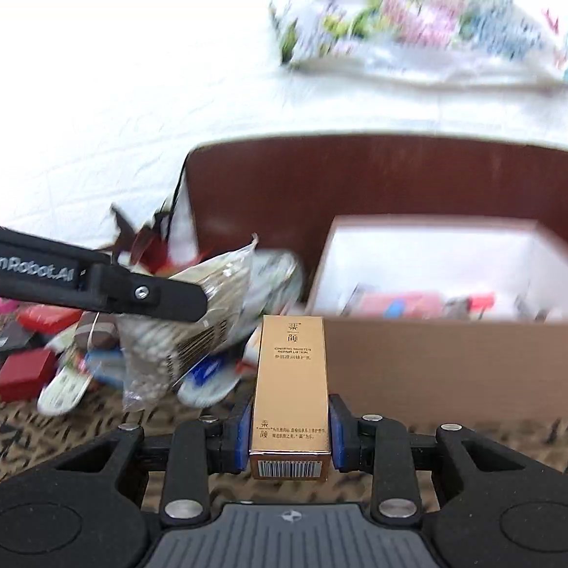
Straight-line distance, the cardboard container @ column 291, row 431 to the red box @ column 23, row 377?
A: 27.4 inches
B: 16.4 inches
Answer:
B
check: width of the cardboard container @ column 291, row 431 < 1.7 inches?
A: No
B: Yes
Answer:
B
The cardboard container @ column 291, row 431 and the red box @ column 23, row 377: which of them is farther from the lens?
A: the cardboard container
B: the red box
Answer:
B
